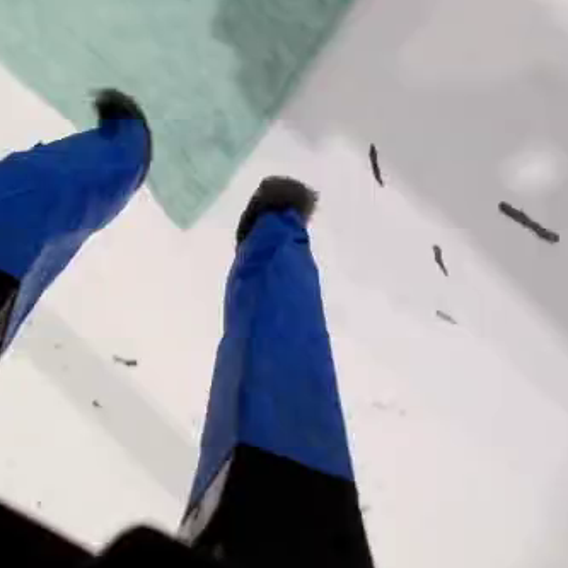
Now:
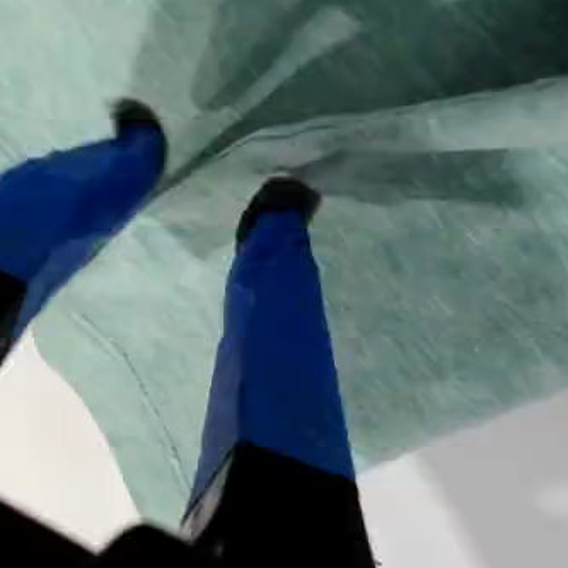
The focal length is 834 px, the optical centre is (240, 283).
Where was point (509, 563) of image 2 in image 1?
[308, 81]
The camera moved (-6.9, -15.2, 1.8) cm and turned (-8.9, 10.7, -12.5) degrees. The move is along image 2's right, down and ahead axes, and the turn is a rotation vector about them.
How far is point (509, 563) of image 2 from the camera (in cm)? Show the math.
Same point in image 1: (308, 81)
Lens distortion: small
With the camera's turn undone = (308, 81) rotated by (8.9, -10.7, 12.5) degrees = (211, -58)
Parallax in y = -58 - 563 = -621 px
Pixels from centre = -58 - 283 = -341 px
Depth = (focal length * move down - pixels from centre * move ahead) / parallax = (834 * (-15.2) - (-341) * 1.8) / (-621) = (-12676.8 - (-613.8)) / (-621) = -12063 / (-621) = 19.4 cm
